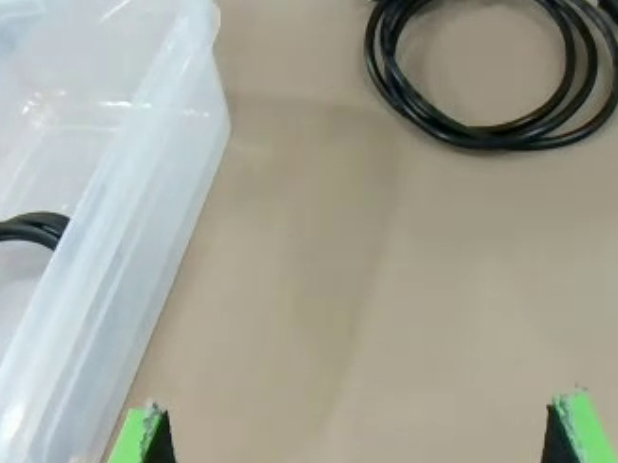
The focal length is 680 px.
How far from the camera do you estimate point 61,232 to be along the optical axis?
15.00 inches

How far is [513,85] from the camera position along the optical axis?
0.410 meters

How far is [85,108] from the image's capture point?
46.0 centimetres

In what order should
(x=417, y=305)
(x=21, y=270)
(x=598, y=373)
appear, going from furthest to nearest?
(x=21, y=270) > (x=417, y=305) > (x=598, y=373)

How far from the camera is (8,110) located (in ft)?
1.493

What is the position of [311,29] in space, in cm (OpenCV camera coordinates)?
(0.1, -14.4, 47.1)

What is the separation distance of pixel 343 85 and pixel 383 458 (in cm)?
23.9

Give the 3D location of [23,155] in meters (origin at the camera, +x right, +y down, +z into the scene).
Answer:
(-0.203, -0.054, 0.455)

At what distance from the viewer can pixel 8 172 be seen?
44.9 cm

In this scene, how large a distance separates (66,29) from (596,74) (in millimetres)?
338

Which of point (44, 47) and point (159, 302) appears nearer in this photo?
point (159, 302)

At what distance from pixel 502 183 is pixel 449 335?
0.098 metres

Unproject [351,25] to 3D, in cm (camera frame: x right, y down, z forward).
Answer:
(2.8, -14.5, 46.5)

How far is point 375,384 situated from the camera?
1.087 ft

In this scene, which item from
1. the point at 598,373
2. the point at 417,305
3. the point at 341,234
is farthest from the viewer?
the point at 341,234

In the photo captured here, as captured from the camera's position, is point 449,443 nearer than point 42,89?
Yes

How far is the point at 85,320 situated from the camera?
286 mm

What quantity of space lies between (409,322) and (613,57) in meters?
0.217

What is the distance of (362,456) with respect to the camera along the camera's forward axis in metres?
0.314

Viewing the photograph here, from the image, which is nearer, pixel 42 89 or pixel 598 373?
pixel 598 373

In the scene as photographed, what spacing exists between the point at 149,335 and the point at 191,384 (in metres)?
0.037

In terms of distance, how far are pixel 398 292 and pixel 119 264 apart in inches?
5.64

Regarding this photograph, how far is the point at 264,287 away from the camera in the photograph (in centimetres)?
37.3
